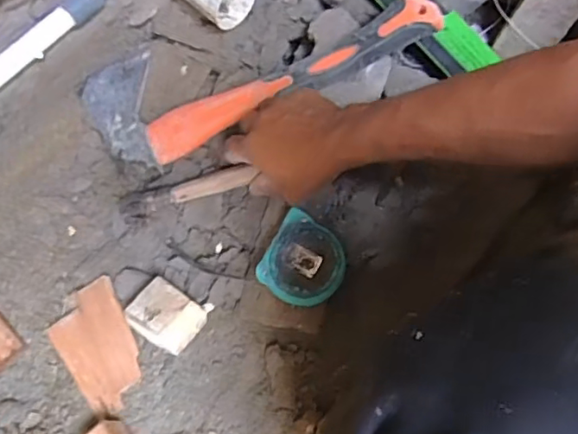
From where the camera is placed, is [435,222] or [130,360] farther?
[435,222]

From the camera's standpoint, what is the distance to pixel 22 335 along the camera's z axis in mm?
618

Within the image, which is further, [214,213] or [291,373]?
[214,213]

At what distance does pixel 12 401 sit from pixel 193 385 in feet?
0.609

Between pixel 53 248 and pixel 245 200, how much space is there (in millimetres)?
220

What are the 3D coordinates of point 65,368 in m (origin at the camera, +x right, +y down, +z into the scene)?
(-0.227, 0.155, 0.605)

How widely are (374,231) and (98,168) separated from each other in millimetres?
318

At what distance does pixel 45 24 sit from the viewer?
0.592 metres

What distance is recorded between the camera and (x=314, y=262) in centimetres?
54.0

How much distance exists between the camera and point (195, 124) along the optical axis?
0.605 metres

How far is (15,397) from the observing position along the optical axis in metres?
0.605

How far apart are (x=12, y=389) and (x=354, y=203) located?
0.403m

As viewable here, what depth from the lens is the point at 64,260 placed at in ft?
2.102

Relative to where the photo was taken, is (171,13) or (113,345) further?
(171,13)

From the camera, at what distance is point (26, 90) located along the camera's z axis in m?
0.608

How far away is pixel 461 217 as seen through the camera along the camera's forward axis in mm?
653

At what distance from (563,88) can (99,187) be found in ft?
1.616

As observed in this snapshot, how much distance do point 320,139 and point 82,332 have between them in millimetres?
315

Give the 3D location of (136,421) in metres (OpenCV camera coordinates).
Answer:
(-0.147, 0.198, 0.570)

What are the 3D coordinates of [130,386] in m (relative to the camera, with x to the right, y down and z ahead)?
(-0.155, 0.165, 0.575)

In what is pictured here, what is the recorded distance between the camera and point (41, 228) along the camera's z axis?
2.151 feet
